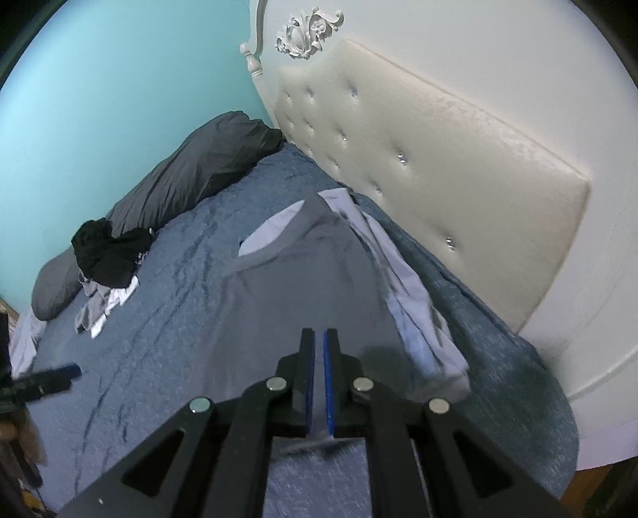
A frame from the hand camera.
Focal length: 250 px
(1) The point at (426, 173) is less than 21cm from camera, true? Write 1 for yes and 0 for no.
Solution: 0
(2) Distance from camera: which is greater, the crumpled black garment at (107, 255) or the point at (258, 100)?
Solution: point at (258, 100)
(3) What's the distance from my viewpoint to the point at (219, 262)? Answer in cm. Leave out the unit.
Solution: 58.3
(4) Distance of the dark grey pillow at (207, 167) from the lens? Answer in cm. Leave out the unit.
Solution: 81.3
(5) Is it the point at (238, 263) or the point at (522, 294) that's farther from the camera?
Solution: point at (238, 263)
(6) Where along the depth axis is the point at (447, 240), counting from the camera? Answer in cm. Leave out the unit.
Solution: 30.6
(7) Compute the depth of the point at (416, 178) in camera coordinates. Answer in cm. Leave out the unit.
Solution: 30.1
